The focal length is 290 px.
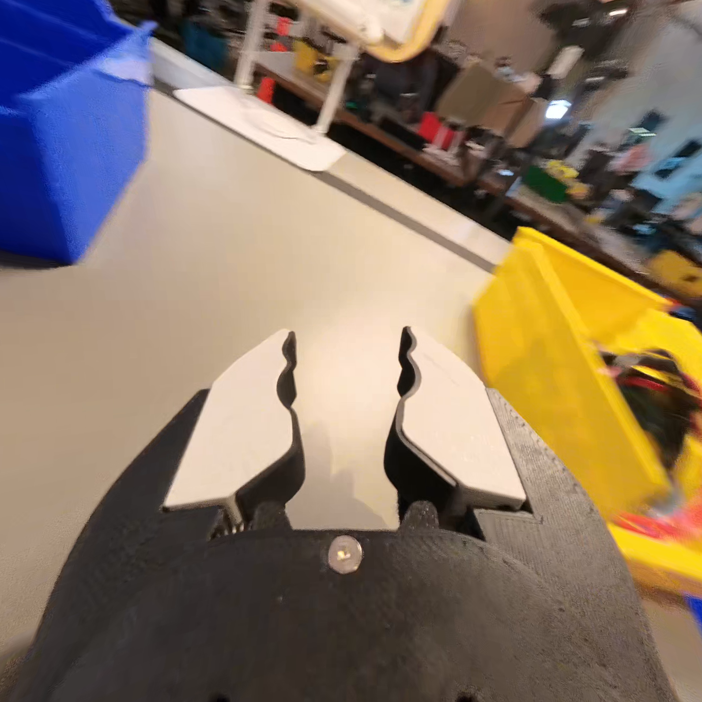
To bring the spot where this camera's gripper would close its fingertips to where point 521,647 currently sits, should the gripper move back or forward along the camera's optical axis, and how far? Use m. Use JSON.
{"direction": "back", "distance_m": 0.104}

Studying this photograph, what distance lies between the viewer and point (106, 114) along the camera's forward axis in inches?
7.77

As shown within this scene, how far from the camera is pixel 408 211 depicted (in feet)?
1.638

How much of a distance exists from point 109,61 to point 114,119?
0.036 meters

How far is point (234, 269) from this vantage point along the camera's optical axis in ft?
0.853

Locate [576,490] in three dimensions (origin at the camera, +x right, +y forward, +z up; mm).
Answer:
(49, 64, -30)

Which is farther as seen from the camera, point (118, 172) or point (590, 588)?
point (118, 172)

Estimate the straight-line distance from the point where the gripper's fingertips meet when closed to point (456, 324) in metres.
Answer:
0.239

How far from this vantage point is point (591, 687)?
37 mm

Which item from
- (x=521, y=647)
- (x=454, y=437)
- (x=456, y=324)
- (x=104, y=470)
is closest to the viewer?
(x=521, y=647)

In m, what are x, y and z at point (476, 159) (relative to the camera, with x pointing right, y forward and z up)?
(0.730, 1.711, 1.112)

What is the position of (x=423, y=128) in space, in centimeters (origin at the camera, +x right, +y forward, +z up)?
(41.0, 167.4, 126.3)

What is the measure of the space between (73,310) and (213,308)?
80 millimetres

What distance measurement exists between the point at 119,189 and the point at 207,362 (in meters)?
0.182

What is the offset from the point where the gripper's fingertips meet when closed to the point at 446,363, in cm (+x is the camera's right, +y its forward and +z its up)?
(3.4, -4.1, -1.3)

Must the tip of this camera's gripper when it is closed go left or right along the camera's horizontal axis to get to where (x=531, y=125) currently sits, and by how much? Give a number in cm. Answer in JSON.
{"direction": "right", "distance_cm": 103.3}

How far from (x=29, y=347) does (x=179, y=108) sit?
41.0cm

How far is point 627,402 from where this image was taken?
0.266 meters

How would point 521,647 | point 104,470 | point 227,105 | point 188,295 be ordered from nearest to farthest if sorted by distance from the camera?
point 521,647 < point 104,470 < point 188,295 < point 227,105

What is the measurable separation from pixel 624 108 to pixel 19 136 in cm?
705.2

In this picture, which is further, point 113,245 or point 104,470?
point 113,245

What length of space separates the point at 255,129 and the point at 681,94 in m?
7.067

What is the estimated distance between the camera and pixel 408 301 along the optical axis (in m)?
0.336

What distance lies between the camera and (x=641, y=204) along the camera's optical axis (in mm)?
4504

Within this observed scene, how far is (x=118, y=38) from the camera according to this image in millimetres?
243

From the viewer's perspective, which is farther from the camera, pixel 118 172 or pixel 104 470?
pixel 118 172

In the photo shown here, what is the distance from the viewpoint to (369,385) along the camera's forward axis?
0.792ft
